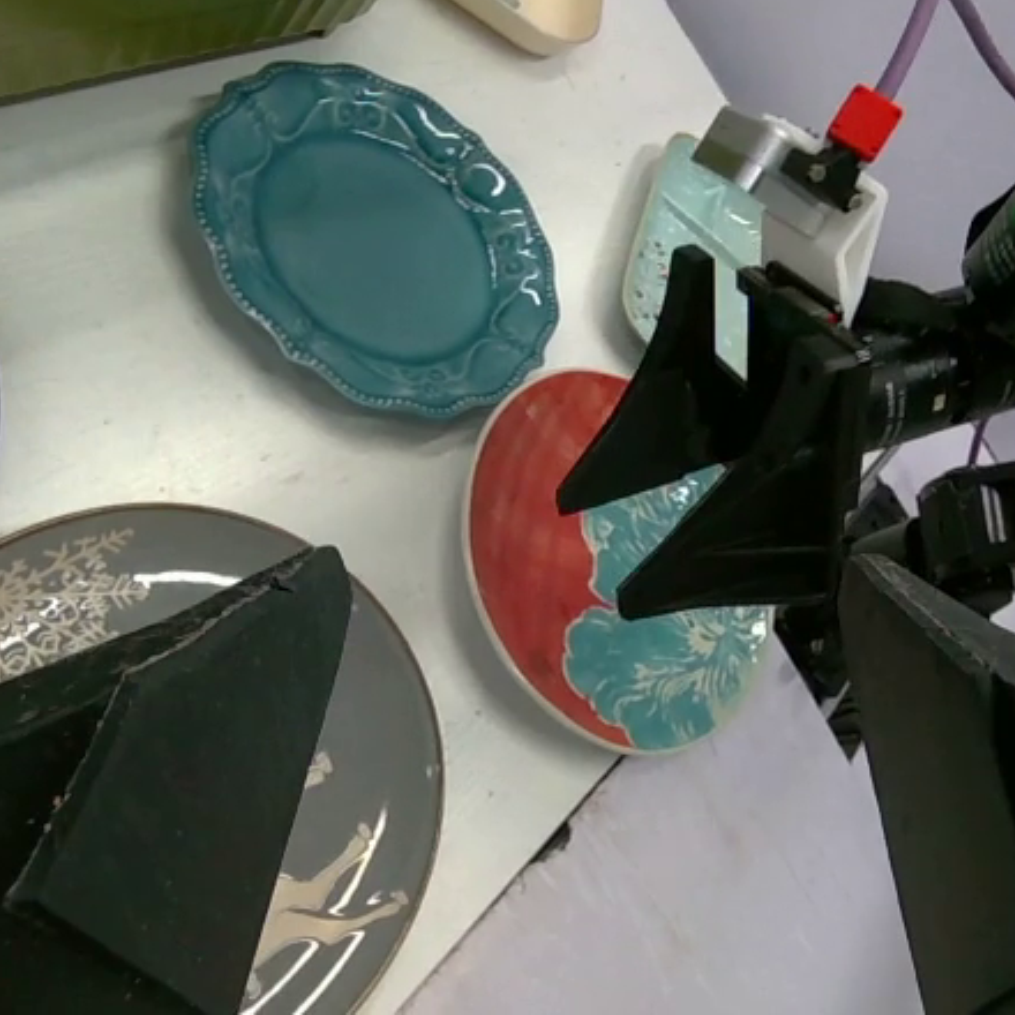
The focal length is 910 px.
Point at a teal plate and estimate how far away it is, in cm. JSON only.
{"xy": [370, 231], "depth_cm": 48.0}
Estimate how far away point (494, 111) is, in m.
0.587
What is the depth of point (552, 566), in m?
0.478
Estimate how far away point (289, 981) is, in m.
0.333
